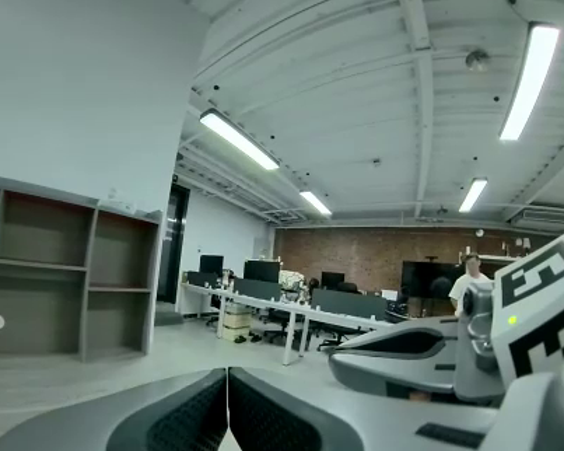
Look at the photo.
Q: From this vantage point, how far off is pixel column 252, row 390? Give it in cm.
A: Approximately 7.3 cm.
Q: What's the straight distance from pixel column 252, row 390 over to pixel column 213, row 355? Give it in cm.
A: Approximately 274.3 cm.
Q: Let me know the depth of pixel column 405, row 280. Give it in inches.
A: Approximately 163.8 in.
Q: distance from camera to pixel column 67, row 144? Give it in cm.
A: Approximately 51.2 cm.
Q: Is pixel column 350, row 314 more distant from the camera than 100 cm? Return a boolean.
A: True
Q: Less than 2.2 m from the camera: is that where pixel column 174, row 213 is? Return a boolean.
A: False
